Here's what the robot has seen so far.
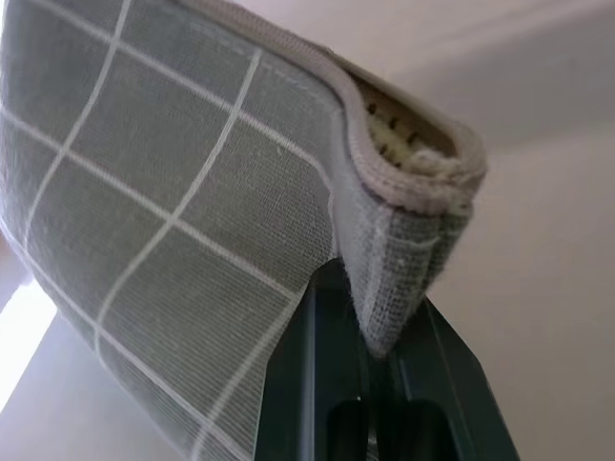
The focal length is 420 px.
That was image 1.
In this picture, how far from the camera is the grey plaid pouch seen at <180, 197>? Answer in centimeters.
The z-distance from the camera to the grey plaid pouch seen at <180, 197> is 11.9 centimeters.
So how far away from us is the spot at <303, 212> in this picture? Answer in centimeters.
The spot at <303, 212> appears at a camera distance of 10.3 centimeters.
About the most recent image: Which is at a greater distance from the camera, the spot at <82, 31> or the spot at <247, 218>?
From the camera's viewpoint, the farther of the spot at <82, 31> and the spot at <247, 218> is the spot at <82, 31>.
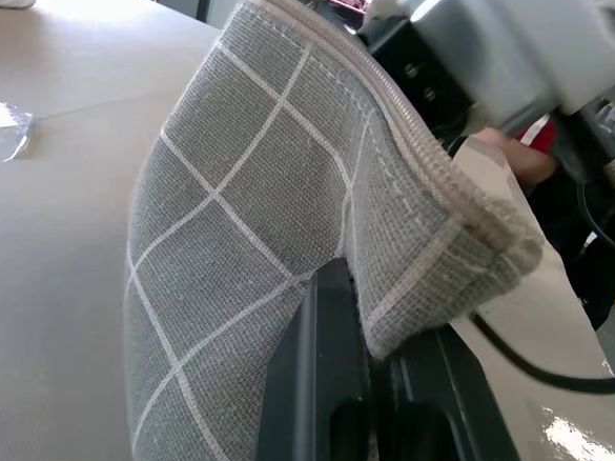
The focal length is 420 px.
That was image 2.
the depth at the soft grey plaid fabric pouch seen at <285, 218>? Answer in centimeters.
Looking through the camera, the soft grey plaid fabric pouch seen at <285, 218> is about 10.6 centimeters away.
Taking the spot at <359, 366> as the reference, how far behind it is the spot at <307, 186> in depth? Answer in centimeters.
Measured from the camera, the spot at <307, 186> sits behind the spot at <359, 366> by 4.7 centimeters.
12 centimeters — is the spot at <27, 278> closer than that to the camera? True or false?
false
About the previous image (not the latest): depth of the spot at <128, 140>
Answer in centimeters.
The spot at <128, 140> sits 12.8 centimeters from the camera.
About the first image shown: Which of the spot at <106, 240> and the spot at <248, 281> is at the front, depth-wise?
Between the spot at <106, 240> and the spot at <248, 281>, the one that comes first in depth is the spot at <248, 281>.
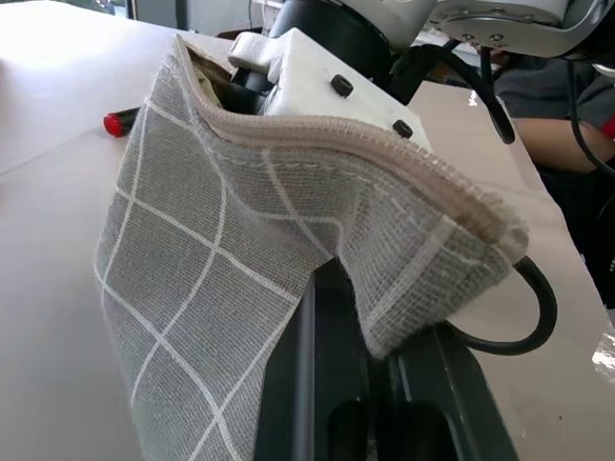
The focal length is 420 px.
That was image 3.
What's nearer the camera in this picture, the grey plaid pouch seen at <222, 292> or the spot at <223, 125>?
Of the spot at <223, 125> and the grey plaid pouch seen at <222, 292>, the one nearer the lens is the spot at <223, 125>.
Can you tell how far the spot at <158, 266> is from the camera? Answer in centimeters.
The spot at <158, 266> sits 13.5 centimeters from the camera.
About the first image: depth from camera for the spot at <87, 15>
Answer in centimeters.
The camera is separated from the spot at <87, 15> by 13.0 centimeters.
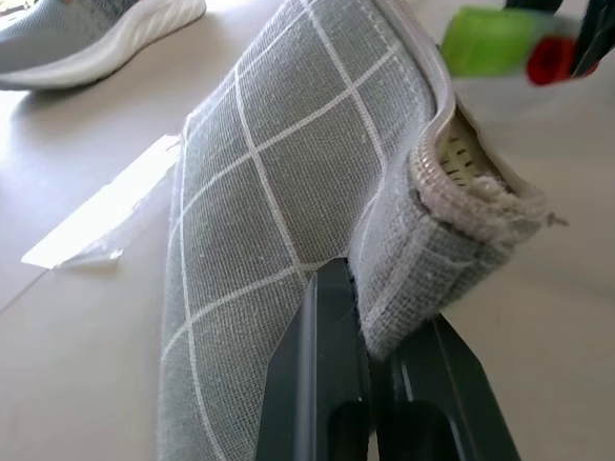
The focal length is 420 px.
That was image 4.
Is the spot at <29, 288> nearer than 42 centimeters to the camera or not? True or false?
true
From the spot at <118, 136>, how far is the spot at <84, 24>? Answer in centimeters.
Going straight from the spot at <118, 136> to the spot at <84, 24> covers 15.2 centimeters.
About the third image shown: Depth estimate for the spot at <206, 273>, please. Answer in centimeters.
In camera coordinates, the spot at <206, 273> has a depth of 11.9 centimeters.
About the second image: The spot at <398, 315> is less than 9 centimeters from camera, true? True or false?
true
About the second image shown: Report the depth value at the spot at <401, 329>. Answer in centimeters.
Measured from the camera, the spot at <401, 329> is 6.2 centimeters away.
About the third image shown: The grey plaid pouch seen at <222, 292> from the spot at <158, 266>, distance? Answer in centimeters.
The distance separating the grey plaid pouch seen at <222, 292> and the spot at <158, 266> is roughly 3.4 centimeters.
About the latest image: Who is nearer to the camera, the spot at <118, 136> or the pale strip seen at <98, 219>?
Comparing the spot at <118, 136> and the pale strip seen at <98, 219>, the smaller distance from the camera belongs to the pale strip seen at <98, 219>.
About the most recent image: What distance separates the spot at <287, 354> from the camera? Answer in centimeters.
From where the picture was taken, the spot at <287, 354> is about 6.3 centimeters away.
